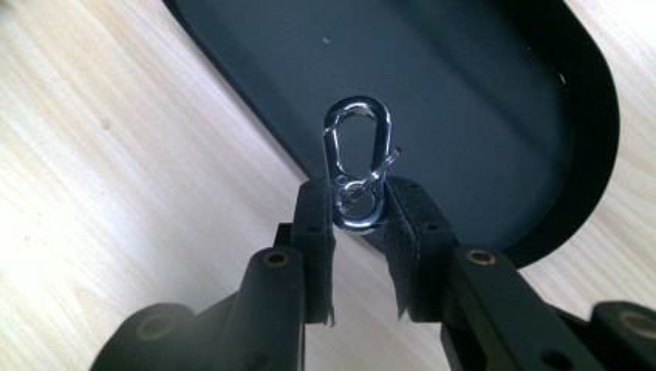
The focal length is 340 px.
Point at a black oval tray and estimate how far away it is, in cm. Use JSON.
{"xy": [486, 73], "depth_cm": 19.6}
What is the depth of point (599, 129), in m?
0.18
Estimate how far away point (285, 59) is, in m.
0.20
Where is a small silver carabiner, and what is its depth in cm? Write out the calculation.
Position in the image: (348, 187)
Opposite edges: (355, 96), (372, 229)
Size in pixels = √((372 - 355)² + (229 - 96)²) = 134 px
Real size ≈ 4.3 cm
Distance = focal length · real size / size in pixels = 340 · 4.3 / 134 = 10.9 cm
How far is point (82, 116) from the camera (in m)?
0.20
